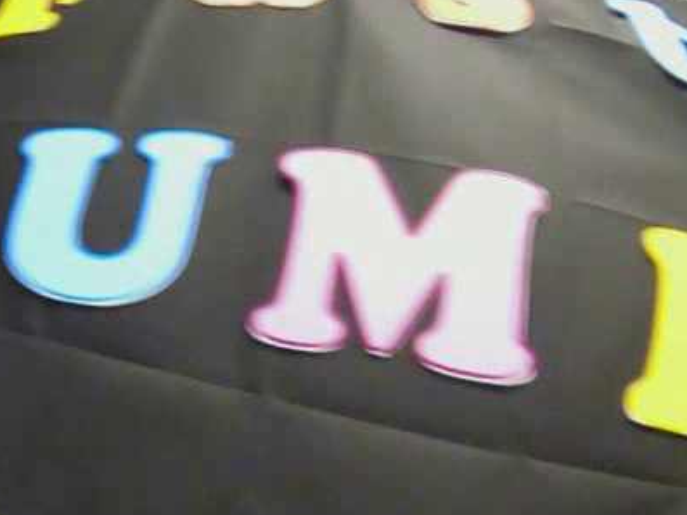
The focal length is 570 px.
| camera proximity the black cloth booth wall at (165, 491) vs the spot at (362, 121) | The black cloth booth wall at (165, 491) |
